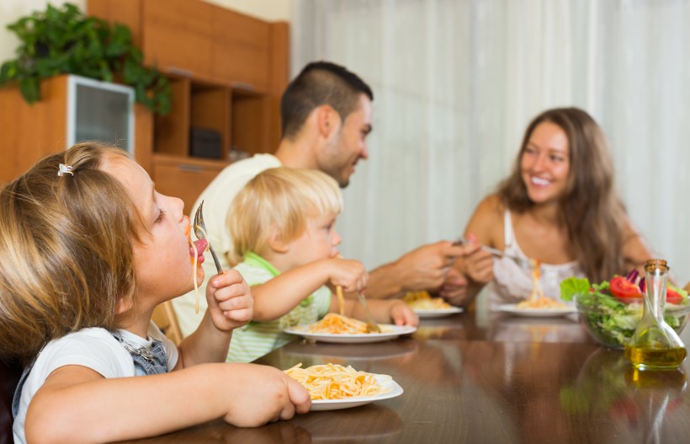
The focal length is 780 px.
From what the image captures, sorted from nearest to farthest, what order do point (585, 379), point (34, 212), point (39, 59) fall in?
point (34, 212), point (585, 379), point (39, 59)

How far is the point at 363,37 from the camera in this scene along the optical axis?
5816mm

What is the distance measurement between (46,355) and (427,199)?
4706 millimetres

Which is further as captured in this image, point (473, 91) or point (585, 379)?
point (473, 91)

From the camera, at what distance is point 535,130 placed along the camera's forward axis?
313 cm

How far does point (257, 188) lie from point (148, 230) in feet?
3.01

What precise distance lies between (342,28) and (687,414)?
17.2 feet

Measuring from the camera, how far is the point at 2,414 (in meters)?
0.99

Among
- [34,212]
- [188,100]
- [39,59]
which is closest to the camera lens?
[34,212]

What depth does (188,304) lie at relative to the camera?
2.04m

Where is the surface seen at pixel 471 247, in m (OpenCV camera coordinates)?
(0.40, 0.08, 2.46)

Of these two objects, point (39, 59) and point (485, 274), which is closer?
point (485, 274)

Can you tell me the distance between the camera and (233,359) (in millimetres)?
1694

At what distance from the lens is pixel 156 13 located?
520 centimetres

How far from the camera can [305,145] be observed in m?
2.85

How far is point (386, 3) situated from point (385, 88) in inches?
24.6

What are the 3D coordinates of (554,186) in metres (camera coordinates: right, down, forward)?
(0.82, -0.14, 3.05)

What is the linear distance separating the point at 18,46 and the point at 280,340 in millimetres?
3638

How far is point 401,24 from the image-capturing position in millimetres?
5684

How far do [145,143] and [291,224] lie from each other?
3.43 metres

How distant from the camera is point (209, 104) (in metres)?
5.88

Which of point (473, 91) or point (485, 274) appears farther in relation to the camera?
point (473, 91)

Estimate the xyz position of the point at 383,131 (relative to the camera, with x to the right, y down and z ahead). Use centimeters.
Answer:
(28, -66, 569)
